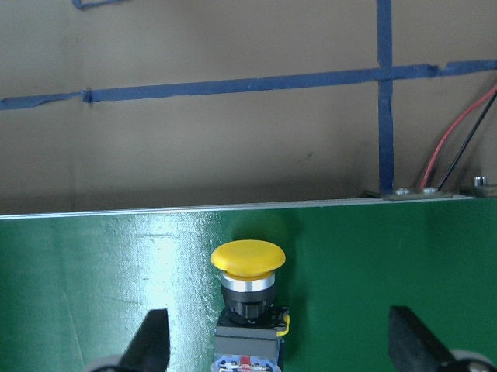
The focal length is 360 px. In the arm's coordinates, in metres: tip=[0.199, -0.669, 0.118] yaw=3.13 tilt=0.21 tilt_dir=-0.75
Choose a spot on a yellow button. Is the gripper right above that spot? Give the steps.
Yellow button: at (244, 259)
Where the gripper would land: (284, 285)
Offset right in the picture ≈ -0.020 m
Offset up in the picture ≈ 0.018 m
Picture right, in the arm's axes = (cos(yaw), sin(yaw)) = (cos(3.13), sin(3.13)) = (-1.000, 0.012)
Picture up, in the arm's axes = (-sin(yaw), cos(yaw)) = (-0.012, -1.000)
Move = offset right × picture right + offset up × picture up = -0.020 × (-1.000, 0.012) + 0.018 × (-0.012, -1.000) = (0.020, -0.018) m
Target = tip + move = (0.199, -0.669) + (0.020, -0.018) = (0.219, -0.687) m
Length of the move = √(0.020² + (-0.018)²) = 0.027 m
Lined up (within 0.02 m)? 0.027 ≥ 0.02, so no
